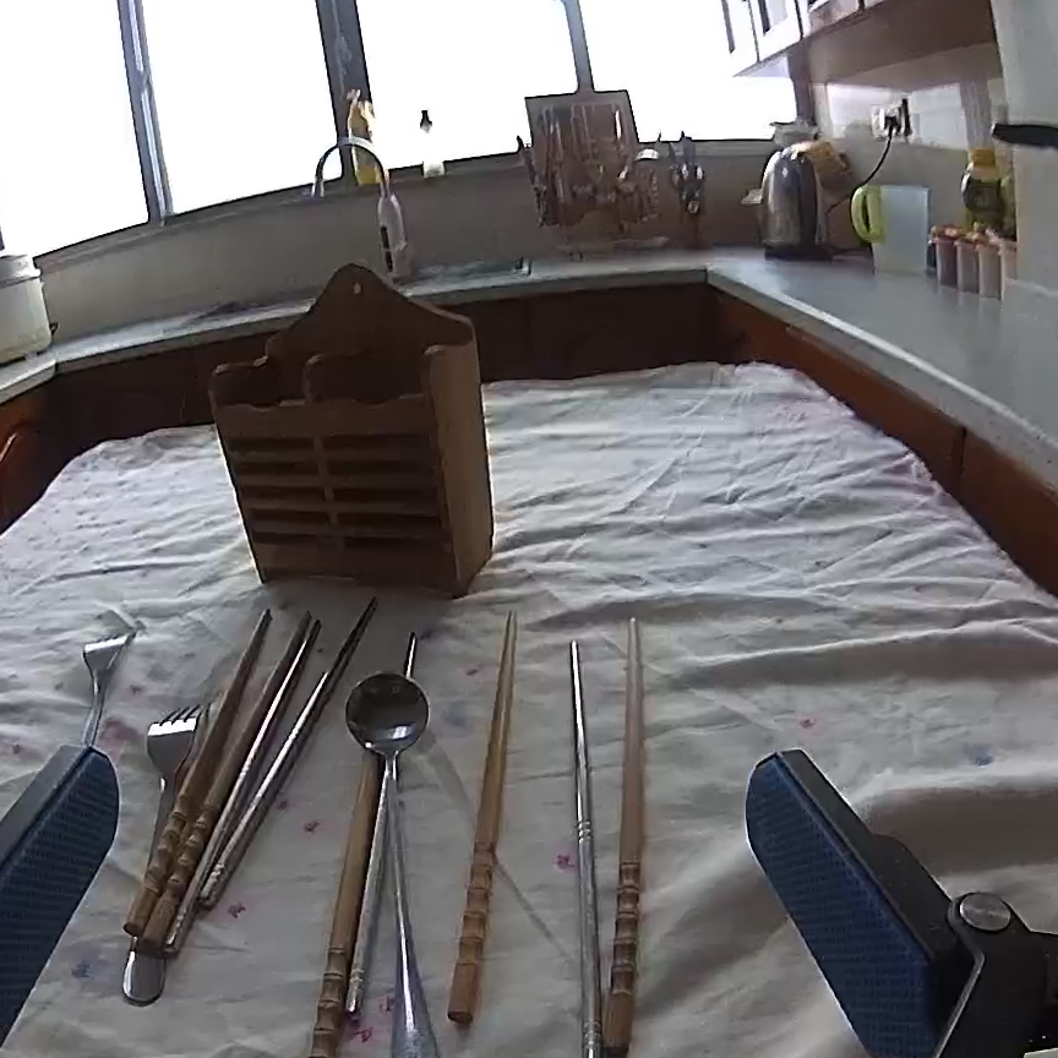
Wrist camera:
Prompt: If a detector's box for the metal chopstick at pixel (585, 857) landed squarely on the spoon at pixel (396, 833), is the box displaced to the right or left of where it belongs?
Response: Left

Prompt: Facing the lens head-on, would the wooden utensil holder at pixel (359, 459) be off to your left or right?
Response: Right

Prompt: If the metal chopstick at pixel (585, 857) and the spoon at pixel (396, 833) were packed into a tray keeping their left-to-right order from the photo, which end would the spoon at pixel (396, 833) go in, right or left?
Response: Left

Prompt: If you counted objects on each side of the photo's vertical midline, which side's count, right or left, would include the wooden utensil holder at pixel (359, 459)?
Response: Left

